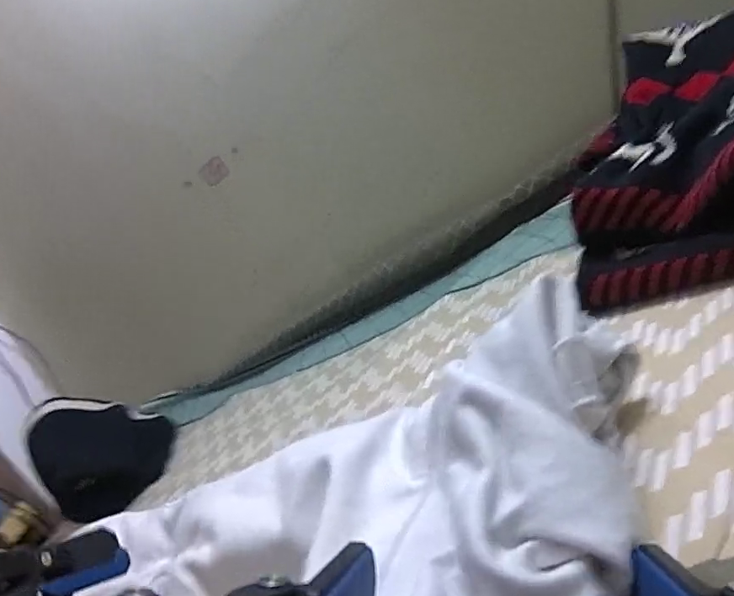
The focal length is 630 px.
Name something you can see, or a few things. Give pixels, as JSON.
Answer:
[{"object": "bunched white sleeve", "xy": [525, 486]}]

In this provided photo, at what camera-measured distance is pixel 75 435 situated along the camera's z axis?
23.99 inches

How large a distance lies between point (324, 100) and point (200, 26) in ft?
0.48

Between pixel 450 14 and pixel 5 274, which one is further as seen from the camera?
pixel 5 274

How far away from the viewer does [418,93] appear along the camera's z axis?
0.51 m

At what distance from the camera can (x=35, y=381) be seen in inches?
35.16

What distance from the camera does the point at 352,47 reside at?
502 mm

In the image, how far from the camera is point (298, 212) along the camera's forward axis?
598 mm

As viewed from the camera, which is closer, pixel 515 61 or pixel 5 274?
pixel 515 61

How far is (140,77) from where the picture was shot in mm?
585

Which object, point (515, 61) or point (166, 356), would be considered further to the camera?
point (166, 356)

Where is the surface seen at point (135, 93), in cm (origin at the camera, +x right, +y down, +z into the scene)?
(-24.6, -21.6, 59.8)

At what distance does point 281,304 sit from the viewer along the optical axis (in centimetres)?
65.8

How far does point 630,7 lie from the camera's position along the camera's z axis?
415 millimetres

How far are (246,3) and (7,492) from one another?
2.646 feet

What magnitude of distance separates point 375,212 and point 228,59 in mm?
202

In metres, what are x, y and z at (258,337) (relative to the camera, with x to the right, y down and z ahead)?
(-0.121, 0.041, 0.692)

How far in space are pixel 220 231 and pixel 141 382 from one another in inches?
11.34
